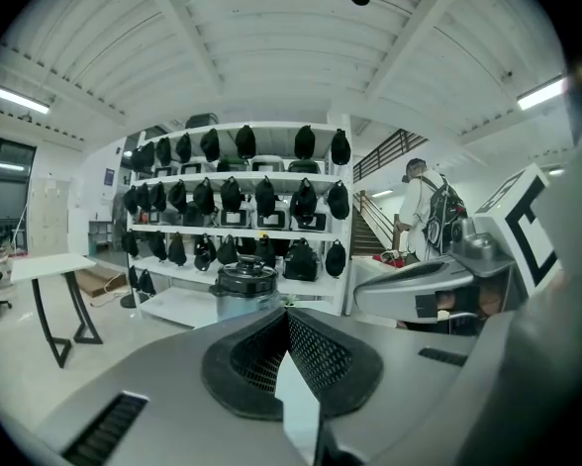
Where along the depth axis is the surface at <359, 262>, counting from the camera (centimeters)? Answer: approx. 158.9cm
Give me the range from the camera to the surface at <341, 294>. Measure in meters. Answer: approx. 1.094m
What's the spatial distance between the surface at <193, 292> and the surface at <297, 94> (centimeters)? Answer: approx. 281.9cm
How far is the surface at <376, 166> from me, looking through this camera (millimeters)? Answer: approx. 4562mm
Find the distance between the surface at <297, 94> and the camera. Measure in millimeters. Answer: approx. 1490mm
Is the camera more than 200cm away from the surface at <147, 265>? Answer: no
